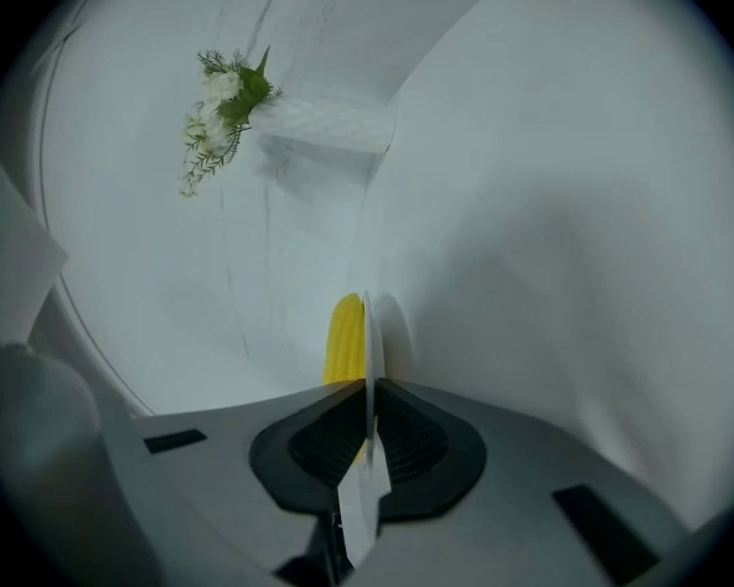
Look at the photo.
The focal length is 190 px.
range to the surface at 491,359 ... 6.1 cm
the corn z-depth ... 15.3 cm
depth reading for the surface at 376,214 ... 25.3 cm
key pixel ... key not found
